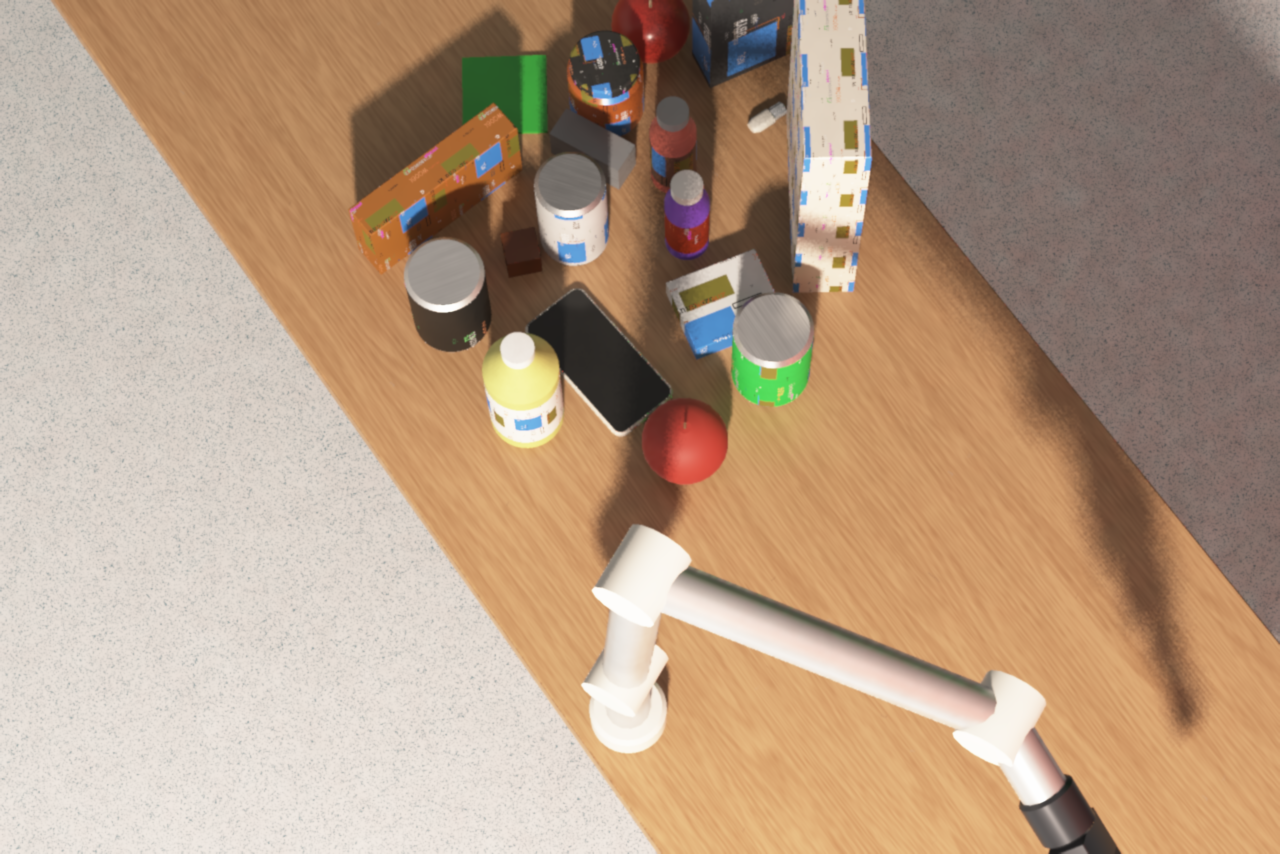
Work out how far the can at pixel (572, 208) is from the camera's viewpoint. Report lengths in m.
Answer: 2.64
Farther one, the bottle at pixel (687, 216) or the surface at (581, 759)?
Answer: surface at (581, 759)
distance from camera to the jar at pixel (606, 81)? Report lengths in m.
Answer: 2.71
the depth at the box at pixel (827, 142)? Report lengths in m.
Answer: 2.47
